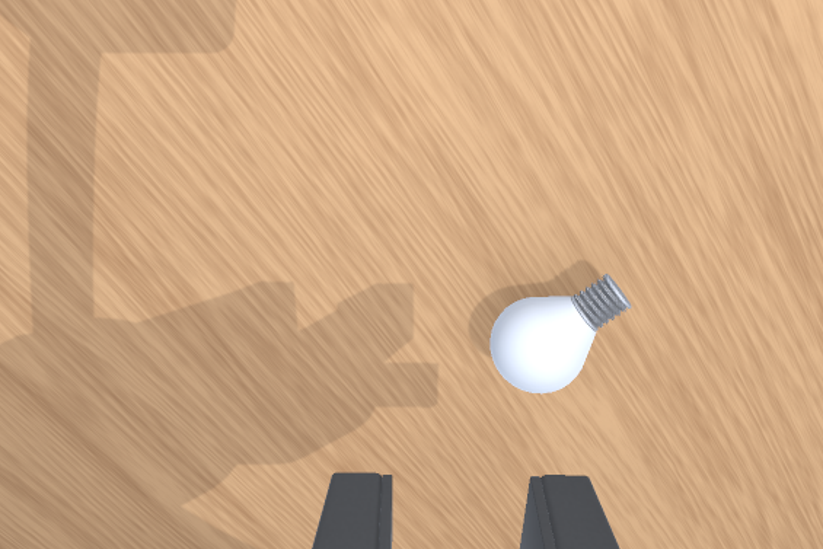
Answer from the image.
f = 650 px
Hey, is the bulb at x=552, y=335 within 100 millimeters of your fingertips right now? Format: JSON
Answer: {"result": true}
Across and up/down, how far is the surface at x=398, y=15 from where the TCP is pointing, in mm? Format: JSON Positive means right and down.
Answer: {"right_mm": -11, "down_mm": -69}
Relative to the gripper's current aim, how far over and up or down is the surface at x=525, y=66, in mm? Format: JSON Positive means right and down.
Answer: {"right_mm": 21, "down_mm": -56}
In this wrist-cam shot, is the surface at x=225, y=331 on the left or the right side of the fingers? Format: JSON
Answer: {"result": "left"}
